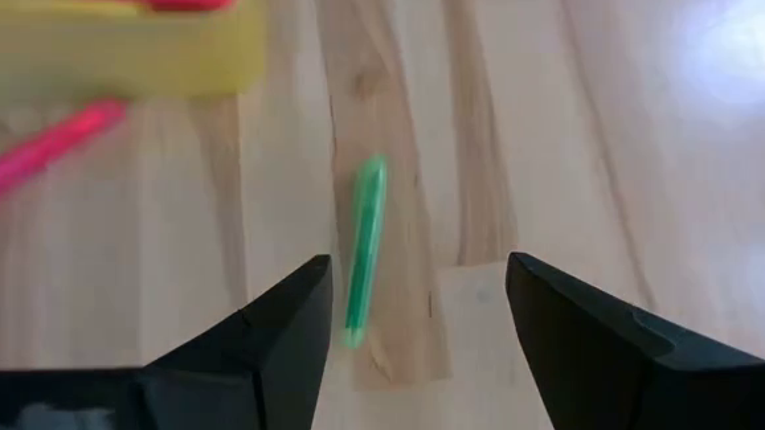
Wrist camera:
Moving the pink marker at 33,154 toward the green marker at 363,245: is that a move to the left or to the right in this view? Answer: right
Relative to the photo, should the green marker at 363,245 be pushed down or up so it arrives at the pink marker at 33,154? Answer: up
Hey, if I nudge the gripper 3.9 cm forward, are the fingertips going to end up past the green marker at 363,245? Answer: No.
